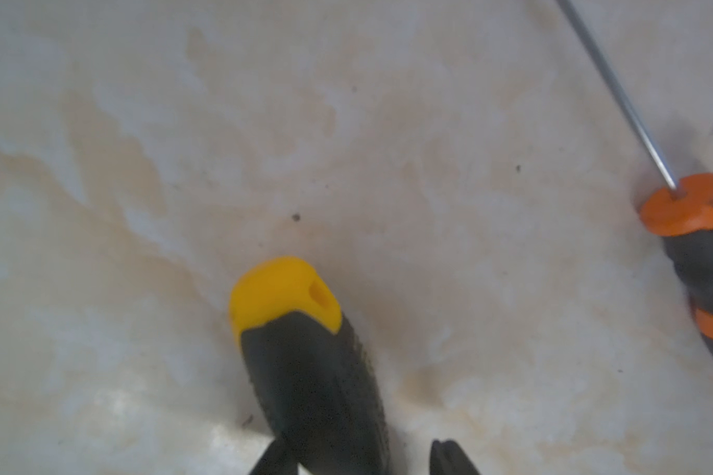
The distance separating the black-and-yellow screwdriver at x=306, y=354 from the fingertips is 40 millimetres.
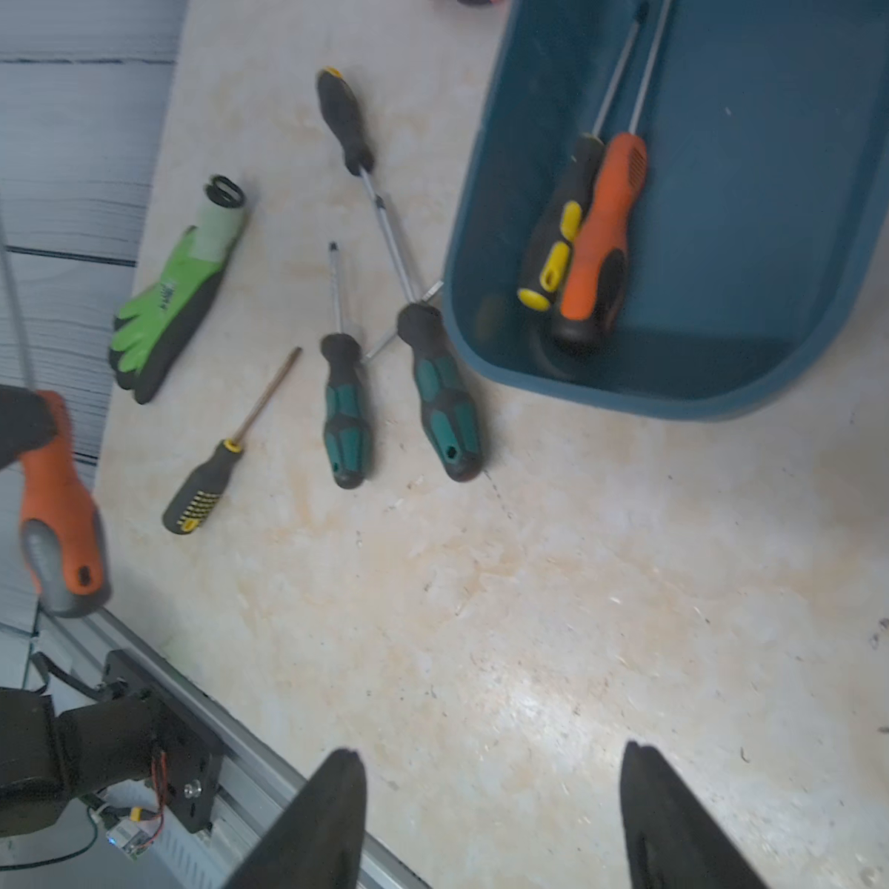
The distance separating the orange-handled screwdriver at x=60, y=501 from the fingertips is 191 millimetres.
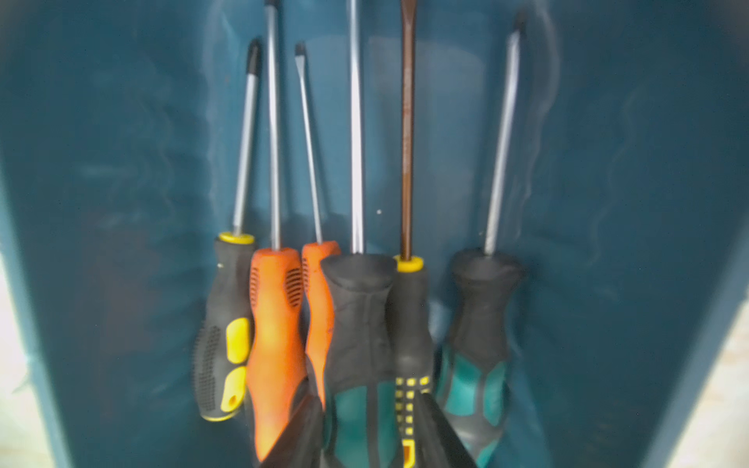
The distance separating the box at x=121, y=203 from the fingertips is 102 millimetres.
